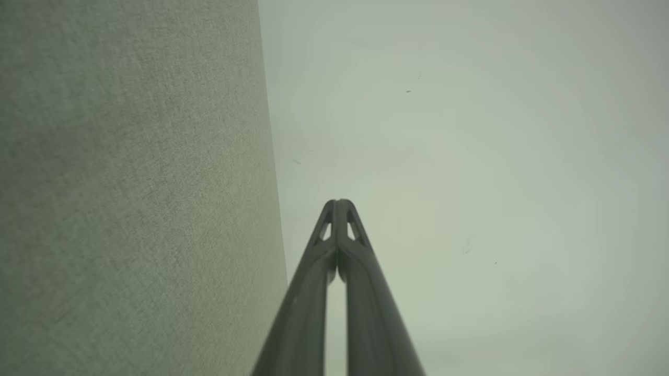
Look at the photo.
[INFO] shallower of the spot at pixel (176, 159) and the spot at pixel (568, 317): the spot at pixel (176, 159)
[INFO] camera depth of the spot at pixel (120, 308): 5 inches
[INFO] the spot at pixel (71, 95) depth: 4 inches
[INFO] deeper object, the spot at pixel (493, 30) vs the spot at pixel (84, 341): the spot at pixel (493, 30)
